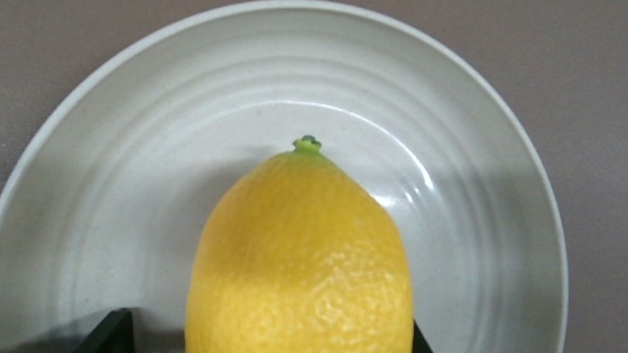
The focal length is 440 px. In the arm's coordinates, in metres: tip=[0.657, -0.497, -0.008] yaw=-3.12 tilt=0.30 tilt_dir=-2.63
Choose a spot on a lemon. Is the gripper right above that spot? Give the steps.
Lemon: pixel (299, 330)
Spot straight below the gripper: (262, 333)
Offset right in the image ≈ -0.006 m (measured parallel to the ground, though from here the point appears right of the landing spot)
Offset up in the image ≈ 0.023 m
Image right, in the arm's axes = (cos(yaw), sin(yaw)) = (cos(-3.12), sin(-3.12)) = (-1.000, -0.022)
Image up, in the arm's axes = (-sin(yaw), cos(yaw)) = (0.022, -1.000)
Move = offset right * image right + offset up * image up = -0.006 * (-1.000, -0.022) + 0.023 * (0.022, -1.000) = (0.007, -0.023) m
Goal = tip + move = (0.657, -0.497) + (0.007, -0.023) = (0.664, -0.520) m
Length of the move = sqrt(0.007^2 + (-0.023)^2) = 0.024 m
Lined up (within 0.02 m)? 0.024 >= 0.02, so no
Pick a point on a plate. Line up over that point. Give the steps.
Plate: pixel (114, 186)
Spot straight below the gripper: (262, 333)
Offset right in the image ≈ -0.050 m
Offset up in the image ≈ 0.056 m
Image right, in the arm's axes = (cos(yaw), sin(yaw)) = (cos(-3.12), sin(-3.12)) = (-1.000, -0.022)
Image up, in the arm's axes = (-sin(yaw), cos(yaw)) = (0.022, -1.000)
Move = offset right * image right + offset up * image up = -0.050 * (-1.000, -0.022) + 0.056 * (0.022, -1.000) = (0.051, -0.055) m
Goal = tip + move = (0.657, -0.497) + (0.051, -0.055) = (0.708, -0.552) m
Length of the move = sqrt(0.051^2 + (-0.055)^2) = 0.075 m
Lined up before the move (within 0.02 m)? 0.075 >= 0.02, so no
